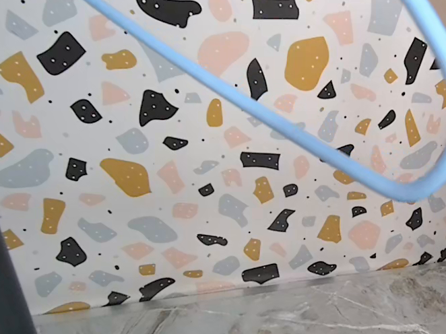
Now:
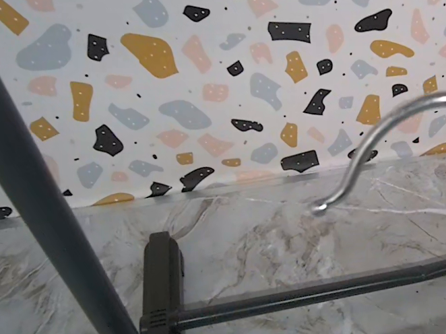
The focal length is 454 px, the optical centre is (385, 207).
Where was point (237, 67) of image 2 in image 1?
[208, 189]
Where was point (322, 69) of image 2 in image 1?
[288, 192]
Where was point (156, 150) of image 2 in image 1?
[119, 261]
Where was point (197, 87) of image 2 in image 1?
[167, 206]
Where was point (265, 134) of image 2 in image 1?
[229, 248]
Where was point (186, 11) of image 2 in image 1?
[166, 141]
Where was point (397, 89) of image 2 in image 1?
[356, 211]
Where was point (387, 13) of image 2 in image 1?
[349, 147]
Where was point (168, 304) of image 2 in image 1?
out of view
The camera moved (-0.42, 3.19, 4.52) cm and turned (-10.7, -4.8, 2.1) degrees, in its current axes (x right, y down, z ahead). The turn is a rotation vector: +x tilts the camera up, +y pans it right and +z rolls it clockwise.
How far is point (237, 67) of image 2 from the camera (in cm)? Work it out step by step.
In image 1: (208, 189)
Lens distortion: small, but non-square pixels can throw off triangulation
Depth ≈ 54.1 cm
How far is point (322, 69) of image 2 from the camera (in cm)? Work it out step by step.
In image 1: (288, 192)
Lens distortion: small, but non-square pixels can throw off triangulation
Depth ≈ 57.8 cm
